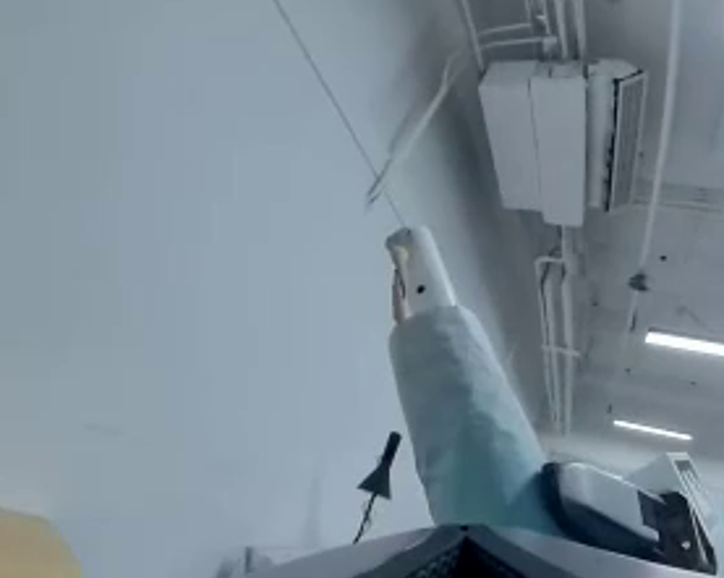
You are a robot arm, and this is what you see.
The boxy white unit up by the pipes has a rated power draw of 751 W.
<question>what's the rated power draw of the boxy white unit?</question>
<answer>It's rated at 751 W.</answer>
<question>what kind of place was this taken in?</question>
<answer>It's an indoor room with exposed pipes and strip lights overhead.</answer>
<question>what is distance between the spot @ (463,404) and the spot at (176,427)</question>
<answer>Roughly 1.05 metres.</answer>
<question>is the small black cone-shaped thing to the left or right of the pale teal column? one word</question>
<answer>Left</answer>
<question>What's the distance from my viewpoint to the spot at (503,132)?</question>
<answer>It's roughly 1.98 metres from the lens.</answer>
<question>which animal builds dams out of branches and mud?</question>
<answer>Beavers build dams from branches and mud.</answer>
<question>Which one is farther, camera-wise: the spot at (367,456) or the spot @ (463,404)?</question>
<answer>That would be the spot at (367,456).</answer>
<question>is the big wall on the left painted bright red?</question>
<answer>No, it's a pale blue-grey.</answer>
